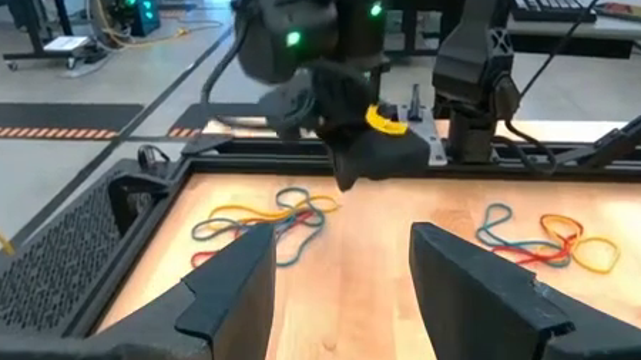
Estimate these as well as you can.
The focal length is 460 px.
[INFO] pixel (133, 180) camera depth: 53.3 cm.
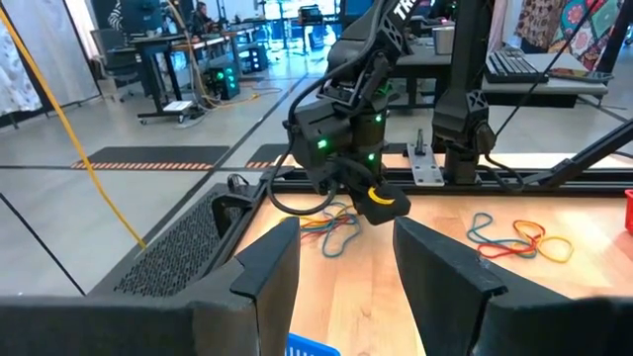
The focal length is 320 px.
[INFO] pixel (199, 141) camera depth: 337.5 cm.
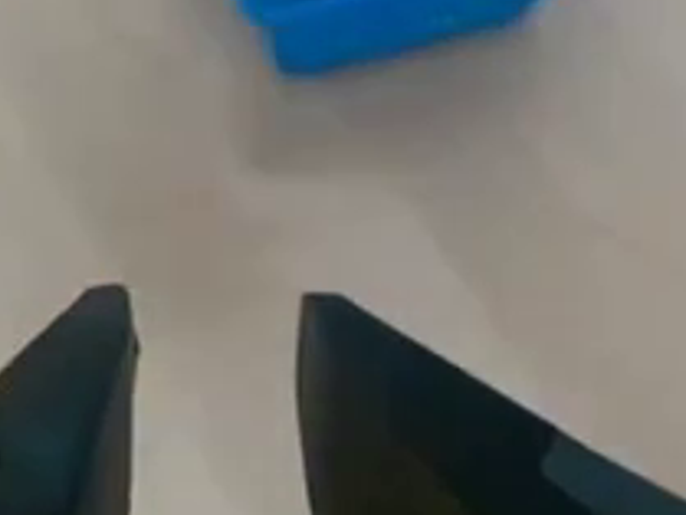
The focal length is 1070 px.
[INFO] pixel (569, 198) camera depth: 35.7 cm.
